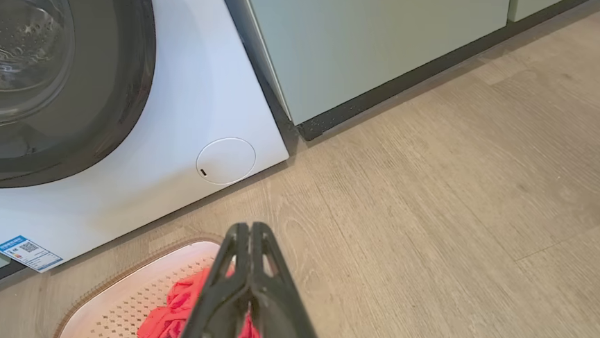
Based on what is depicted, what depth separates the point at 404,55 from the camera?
0.623m

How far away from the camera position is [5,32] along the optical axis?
1.223 feet

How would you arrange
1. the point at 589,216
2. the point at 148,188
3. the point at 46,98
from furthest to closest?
the point at 148,188 → the point at 589,216 → the point at 46,98

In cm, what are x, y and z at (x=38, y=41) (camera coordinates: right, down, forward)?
(-33.6, -16.6, 39.1)

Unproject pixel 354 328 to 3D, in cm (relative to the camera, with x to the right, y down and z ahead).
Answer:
(7.2, 21.6, 47.2)

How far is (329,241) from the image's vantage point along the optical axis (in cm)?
56.7

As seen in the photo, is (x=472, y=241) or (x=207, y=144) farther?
(x=207, y=144)

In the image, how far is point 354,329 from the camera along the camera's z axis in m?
0.472

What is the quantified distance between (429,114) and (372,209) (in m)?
0.231

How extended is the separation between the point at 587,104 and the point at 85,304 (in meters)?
0.836

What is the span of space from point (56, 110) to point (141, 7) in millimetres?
198

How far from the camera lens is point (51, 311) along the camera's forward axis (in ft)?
2.031

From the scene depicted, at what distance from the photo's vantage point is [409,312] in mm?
469

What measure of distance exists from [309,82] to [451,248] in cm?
33.1

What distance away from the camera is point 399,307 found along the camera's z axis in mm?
476

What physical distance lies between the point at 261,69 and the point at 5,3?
351 millimetres

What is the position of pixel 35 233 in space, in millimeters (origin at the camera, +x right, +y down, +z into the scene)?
(-507, 124, 577)

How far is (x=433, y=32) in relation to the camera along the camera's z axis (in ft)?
2.017

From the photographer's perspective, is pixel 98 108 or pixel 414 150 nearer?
pixel 98 108

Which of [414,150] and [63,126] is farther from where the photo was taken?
[414,150]

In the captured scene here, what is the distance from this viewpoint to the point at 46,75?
0.416m

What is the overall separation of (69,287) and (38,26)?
0.535 metres

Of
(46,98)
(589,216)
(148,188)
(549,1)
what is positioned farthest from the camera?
(549,1)
